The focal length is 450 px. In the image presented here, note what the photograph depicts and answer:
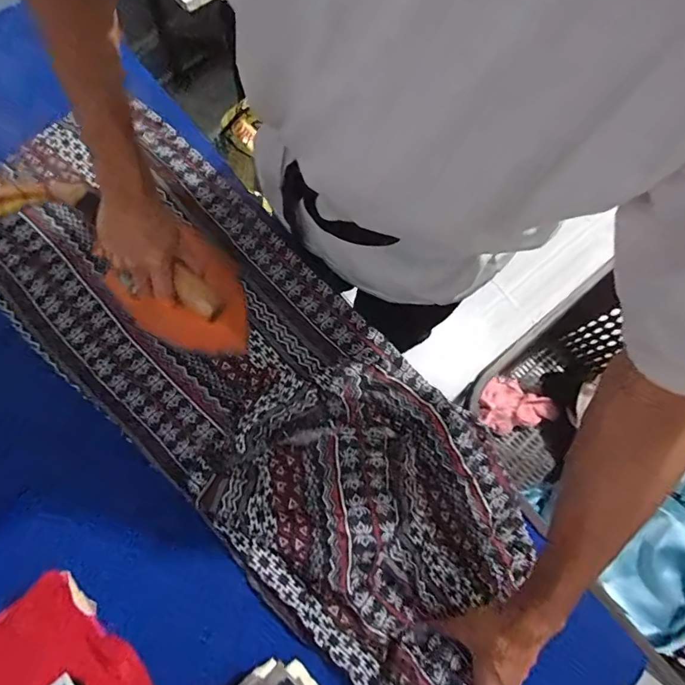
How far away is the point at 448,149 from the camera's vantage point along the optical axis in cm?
26.1

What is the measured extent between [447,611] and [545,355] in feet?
1.967

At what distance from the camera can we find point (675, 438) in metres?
0.328

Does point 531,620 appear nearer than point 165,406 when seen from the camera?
Yes

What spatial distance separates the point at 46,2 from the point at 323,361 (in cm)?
42.6

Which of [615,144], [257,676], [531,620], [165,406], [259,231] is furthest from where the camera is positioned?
[259,231]

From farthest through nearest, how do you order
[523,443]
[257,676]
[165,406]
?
1. [523,443]
2. [165,406]
3. [257,676]

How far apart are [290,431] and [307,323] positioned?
0.144 metres

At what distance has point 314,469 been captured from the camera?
47.9 centimetres

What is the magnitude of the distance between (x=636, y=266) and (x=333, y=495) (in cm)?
33.4

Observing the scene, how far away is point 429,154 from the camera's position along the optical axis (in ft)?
0.888

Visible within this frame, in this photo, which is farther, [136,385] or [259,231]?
[259,231]

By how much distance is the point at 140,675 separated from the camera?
426mm

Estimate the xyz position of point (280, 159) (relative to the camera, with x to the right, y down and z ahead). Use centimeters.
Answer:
(-7.1, -20.5, 49.6)

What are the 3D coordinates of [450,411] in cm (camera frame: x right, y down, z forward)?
(12.3, 8.0, 53.6)

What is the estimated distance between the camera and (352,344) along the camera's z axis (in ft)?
1.858

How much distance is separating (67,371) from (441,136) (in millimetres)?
499

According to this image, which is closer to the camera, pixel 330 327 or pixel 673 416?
pixel 673 416

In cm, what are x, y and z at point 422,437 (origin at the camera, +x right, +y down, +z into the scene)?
(8.9, 10.8, 52.3)

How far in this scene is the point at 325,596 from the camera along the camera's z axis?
1.641ft

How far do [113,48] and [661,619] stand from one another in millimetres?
980

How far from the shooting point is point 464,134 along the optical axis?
247mm

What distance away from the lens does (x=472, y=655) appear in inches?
18.21
